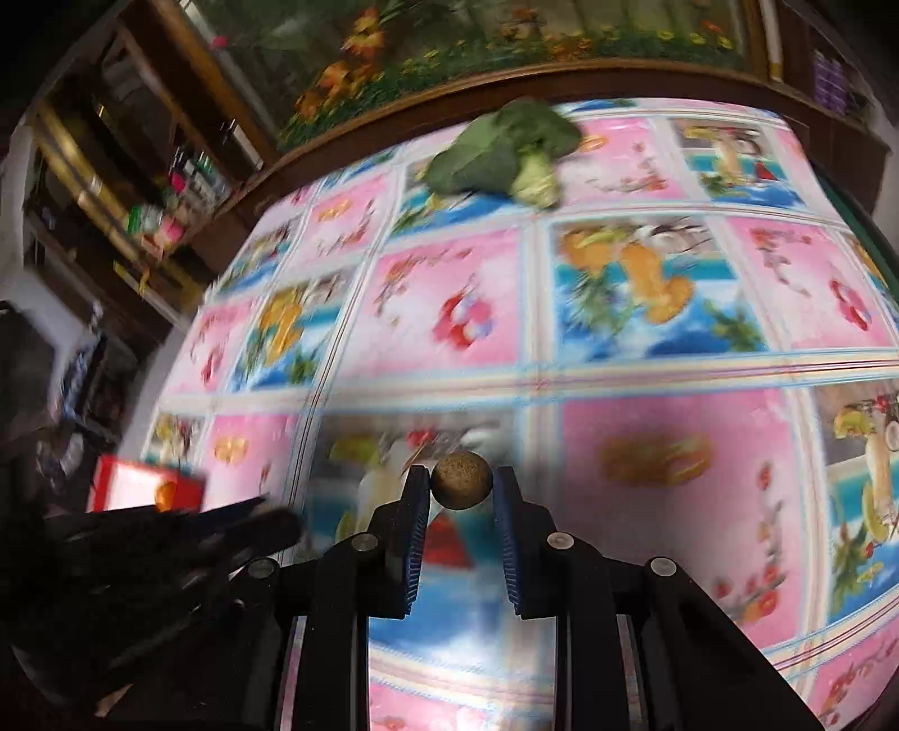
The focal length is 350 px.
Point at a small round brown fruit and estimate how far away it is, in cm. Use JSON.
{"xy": [461, 483], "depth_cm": 12.1}
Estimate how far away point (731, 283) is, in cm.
15.8
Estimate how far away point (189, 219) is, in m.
1.226
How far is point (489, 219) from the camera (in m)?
0.259
